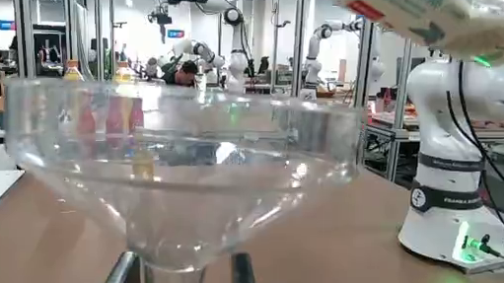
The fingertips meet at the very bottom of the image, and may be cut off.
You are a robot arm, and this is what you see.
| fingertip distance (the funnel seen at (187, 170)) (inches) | 2.9 |
